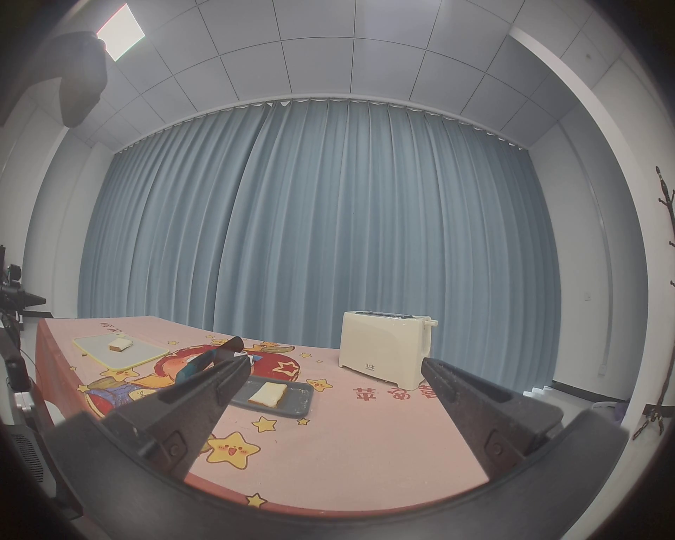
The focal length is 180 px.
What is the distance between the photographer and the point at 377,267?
121.4 cm

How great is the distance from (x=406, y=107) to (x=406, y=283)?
72.00 inches

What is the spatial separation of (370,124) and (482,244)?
143.9cm

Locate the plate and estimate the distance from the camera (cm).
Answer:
[302,403], 28.1 cm

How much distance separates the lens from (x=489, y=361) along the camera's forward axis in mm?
1086

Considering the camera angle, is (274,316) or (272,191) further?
(272,191)

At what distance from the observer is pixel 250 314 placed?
117.1 centimetres

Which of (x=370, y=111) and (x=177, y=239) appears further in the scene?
(x=370, y=111)

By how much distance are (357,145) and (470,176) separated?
41.68 inches

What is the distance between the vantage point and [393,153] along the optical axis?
1340 mm

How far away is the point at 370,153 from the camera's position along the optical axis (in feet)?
4.361

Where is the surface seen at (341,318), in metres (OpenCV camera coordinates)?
(0.030, 0.311, 1.155)

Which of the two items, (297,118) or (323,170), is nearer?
(323,170)

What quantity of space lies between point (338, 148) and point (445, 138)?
109.4 centimetres

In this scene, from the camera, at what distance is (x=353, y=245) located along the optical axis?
1228 millimetres

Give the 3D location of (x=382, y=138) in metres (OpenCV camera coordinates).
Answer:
(0.408, -1.170, 1.377)

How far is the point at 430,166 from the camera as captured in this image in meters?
1.332

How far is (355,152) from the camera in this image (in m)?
1.355
